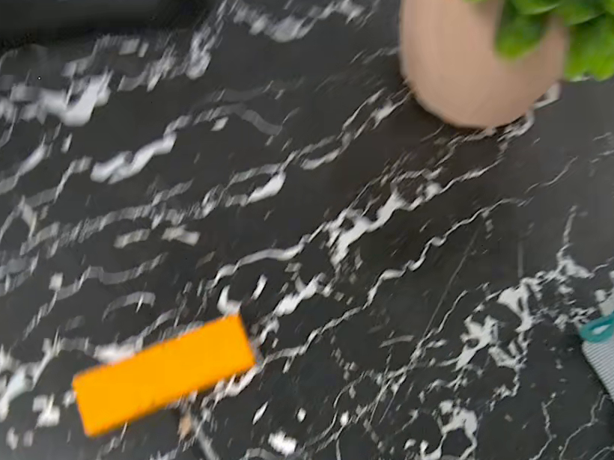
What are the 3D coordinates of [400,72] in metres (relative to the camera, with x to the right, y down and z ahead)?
(0.072, -0.108, 0.383)

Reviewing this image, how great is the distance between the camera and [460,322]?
0.30 meters

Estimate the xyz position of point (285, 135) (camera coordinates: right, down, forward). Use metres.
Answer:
(-0.012, -0.058, 0.354)

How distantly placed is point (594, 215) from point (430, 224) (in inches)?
4.92

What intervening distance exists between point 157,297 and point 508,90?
9.37 inches

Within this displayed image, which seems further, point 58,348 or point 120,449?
point 58,348

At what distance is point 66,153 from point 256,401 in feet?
0.61

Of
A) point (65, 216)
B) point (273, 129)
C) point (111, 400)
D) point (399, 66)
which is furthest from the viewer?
point (399, 66)

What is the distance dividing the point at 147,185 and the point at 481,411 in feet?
0.79

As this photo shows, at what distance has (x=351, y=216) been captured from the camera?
1.085 ft

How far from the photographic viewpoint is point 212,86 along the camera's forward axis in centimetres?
36.6

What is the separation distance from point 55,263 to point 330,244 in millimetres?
158

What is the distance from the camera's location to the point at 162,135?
13.72 inches

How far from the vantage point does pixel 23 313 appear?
297 mm

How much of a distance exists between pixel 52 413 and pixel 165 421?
56mm

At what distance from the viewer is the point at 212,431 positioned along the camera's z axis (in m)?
0.27

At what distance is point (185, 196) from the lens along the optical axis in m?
0.33

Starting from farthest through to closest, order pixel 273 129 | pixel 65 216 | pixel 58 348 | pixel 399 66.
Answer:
1. pixel 399 66
2. pixel 273 129
3. pixel 65 216
4. pixel 58 348

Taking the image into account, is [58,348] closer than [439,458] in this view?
No

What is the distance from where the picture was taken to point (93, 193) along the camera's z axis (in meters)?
0.33

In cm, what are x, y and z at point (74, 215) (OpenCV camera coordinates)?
(-13.4, -0.6, 32.2)

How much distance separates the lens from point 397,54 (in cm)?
39.1

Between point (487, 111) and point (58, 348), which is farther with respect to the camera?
point (487, 111)
